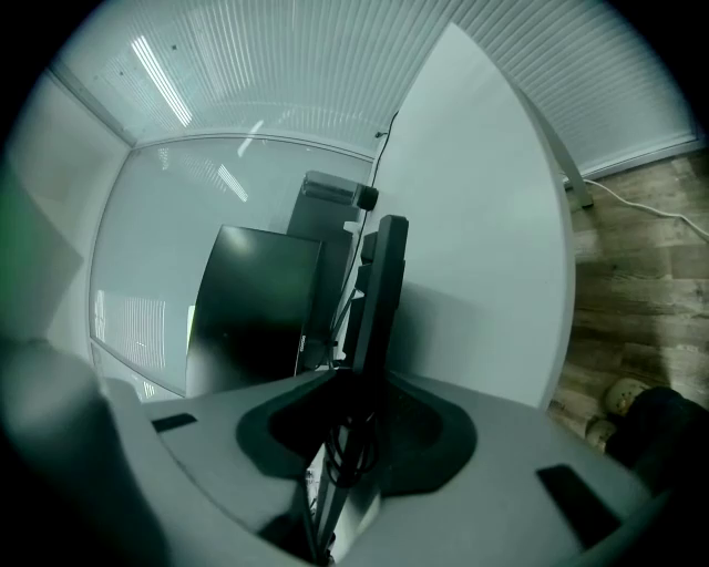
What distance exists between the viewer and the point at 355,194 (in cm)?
41.5

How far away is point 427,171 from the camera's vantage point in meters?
0.18

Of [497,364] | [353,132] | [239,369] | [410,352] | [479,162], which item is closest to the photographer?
[497,364]

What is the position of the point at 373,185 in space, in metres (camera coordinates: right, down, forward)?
(0.053, -0.333, 0.498)

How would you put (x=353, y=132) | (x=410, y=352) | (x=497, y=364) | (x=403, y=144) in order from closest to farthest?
(x=497, y=364)
(x=410, y=352)
(x=403, y=144)
(x=353, y=132)

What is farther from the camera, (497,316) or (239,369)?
(239,369)

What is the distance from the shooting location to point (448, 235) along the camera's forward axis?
12.9 centimetres

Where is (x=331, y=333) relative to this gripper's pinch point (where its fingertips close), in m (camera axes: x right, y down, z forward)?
(-0.078, 0.101, 0.429)

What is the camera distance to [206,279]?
1.326ft

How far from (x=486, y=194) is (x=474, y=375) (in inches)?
4.65

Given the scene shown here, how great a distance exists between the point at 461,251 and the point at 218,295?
56.6 centimetres

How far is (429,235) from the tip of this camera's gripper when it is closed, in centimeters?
14.1

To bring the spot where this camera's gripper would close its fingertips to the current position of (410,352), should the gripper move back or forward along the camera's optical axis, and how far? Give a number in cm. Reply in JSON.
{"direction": "forward", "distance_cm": 4.3}

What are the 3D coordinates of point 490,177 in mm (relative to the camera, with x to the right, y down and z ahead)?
(92, -76, 86)

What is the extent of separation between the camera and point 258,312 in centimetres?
42.6

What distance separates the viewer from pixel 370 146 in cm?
59.1

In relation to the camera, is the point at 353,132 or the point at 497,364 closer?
the point at 497,364

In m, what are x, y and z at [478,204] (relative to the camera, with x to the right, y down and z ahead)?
(0.086, -0.059, 0.098)

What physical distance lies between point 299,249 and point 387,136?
0.47 metres

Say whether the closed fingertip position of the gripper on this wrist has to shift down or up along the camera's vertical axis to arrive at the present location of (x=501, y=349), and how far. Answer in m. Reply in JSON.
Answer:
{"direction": "up", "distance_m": 0.021}

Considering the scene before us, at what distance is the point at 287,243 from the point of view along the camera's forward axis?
1.574 feet

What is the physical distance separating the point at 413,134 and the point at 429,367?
0.37 m

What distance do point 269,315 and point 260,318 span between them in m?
0.03

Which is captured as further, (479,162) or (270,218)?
(270,218)

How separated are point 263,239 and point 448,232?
50.7 centimetres

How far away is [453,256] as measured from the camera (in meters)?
0.12

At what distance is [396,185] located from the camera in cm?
28.4
